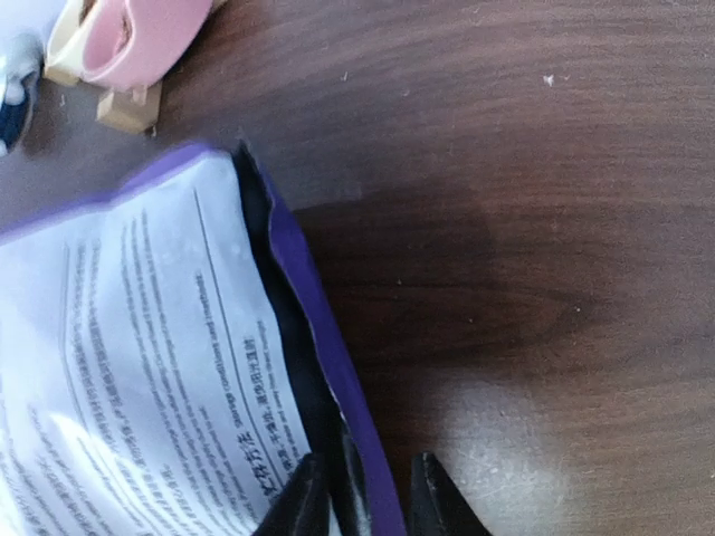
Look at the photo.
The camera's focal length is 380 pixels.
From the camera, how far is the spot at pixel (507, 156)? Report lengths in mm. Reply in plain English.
The camera sees the spot at pixel (507, 156) at a depth of 156 mm.

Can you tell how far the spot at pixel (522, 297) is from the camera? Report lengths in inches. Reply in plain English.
In this image, the depth of the spot at pixel (522, 297) is roughly 5.9 in.

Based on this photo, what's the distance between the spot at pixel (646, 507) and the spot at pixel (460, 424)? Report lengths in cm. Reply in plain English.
The 3D distance between the spot at pixel (646, 507) and the spot at pixel (460, 424) comes to 10.7 cm.

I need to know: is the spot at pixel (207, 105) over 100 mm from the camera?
yep

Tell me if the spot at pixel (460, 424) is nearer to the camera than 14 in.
yep

